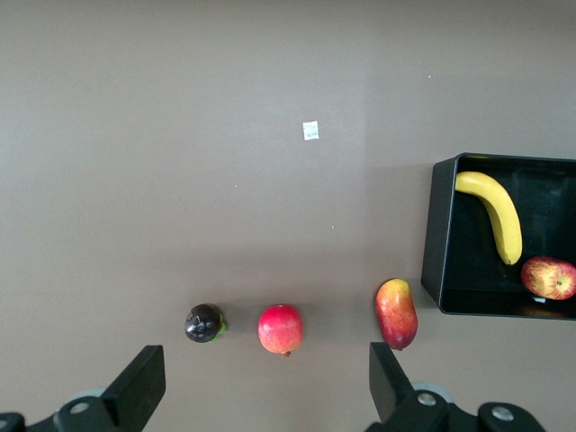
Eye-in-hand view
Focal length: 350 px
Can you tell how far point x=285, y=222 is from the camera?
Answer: about 23.7 inches
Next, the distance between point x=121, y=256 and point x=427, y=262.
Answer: about 20.8 inches
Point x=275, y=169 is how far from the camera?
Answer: about 23.3 inches
